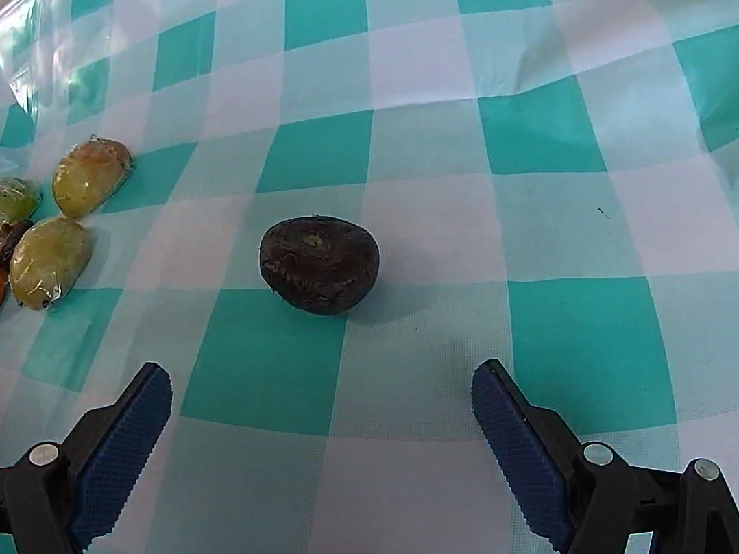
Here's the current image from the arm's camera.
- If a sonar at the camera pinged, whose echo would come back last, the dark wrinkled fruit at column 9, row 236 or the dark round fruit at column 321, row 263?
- The dark wrinkled fruit
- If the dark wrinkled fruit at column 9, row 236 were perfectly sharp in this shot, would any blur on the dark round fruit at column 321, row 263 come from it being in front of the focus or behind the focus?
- In front of the focus
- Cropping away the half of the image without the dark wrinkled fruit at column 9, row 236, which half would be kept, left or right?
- Left
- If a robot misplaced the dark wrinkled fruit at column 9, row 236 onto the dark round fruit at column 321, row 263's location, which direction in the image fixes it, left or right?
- Left
